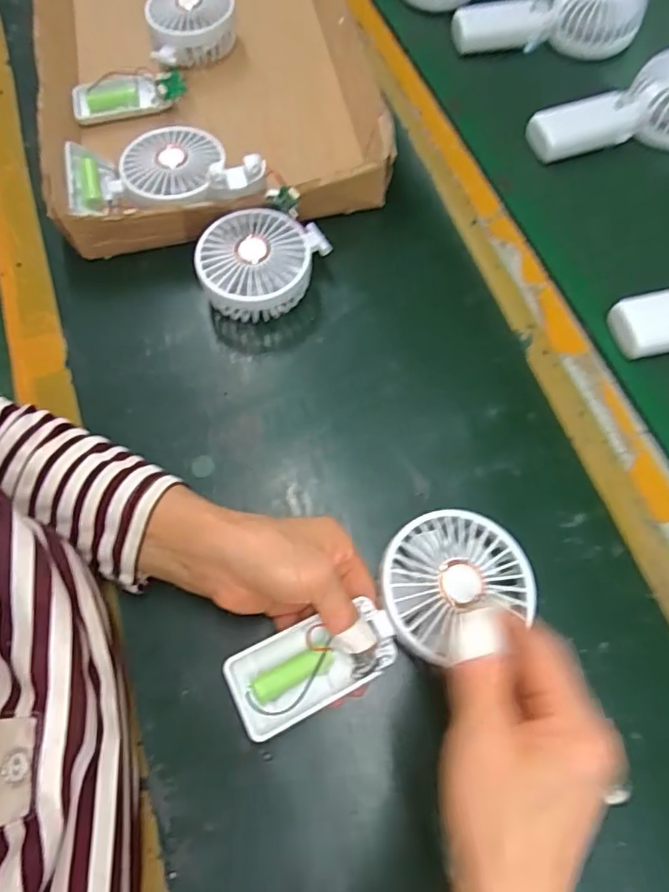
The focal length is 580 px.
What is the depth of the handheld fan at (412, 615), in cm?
33.7
